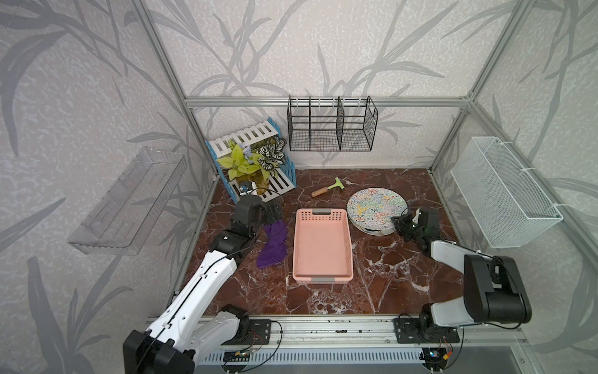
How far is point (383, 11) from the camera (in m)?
0.747
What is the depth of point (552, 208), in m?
0.621
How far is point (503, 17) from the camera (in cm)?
75.9
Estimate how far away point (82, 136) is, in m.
0.564
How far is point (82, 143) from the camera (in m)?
0.562
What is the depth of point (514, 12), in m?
0.736
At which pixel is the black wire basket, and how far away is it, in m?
(314, 124), 1.062 m
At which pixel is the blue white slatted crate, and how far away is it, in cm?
(216, 146), 92.6 cm
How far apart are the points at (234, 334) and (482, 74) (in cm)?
122.2
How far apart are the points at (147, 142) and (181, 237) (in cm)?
41.9
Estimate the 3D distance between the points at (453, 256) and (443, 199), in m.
0.667
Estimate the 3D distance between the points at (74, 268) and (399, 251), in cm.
99.9
